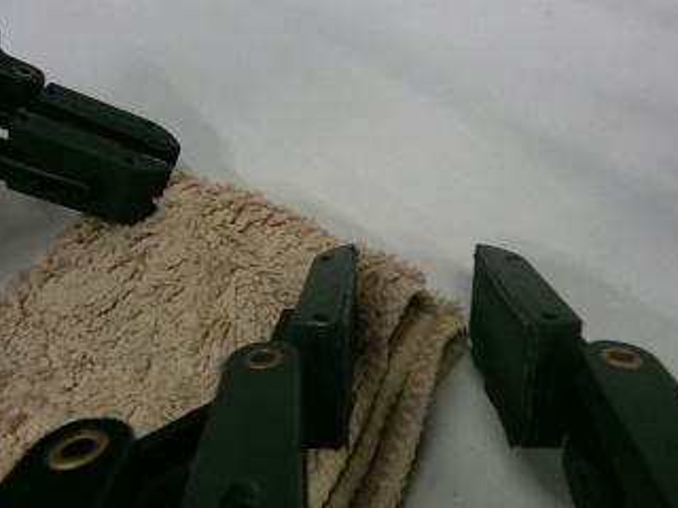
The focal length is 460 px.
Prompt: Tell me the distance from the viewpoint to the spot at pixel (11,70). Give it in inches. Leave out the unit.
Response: 5.5

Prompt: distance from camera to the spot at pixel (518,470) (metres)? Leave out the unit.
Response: 0.095

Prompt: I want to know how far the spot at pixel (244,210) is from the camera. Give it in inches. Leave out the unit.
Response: 5.3

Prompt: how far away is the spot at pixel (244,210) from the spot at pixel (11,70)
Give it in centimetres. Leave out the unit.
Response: 7.9

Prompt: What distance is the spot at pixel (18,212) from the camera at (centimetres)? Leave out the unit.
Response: 19.4

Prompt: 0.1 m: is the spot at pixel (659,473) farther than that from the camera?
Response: No.

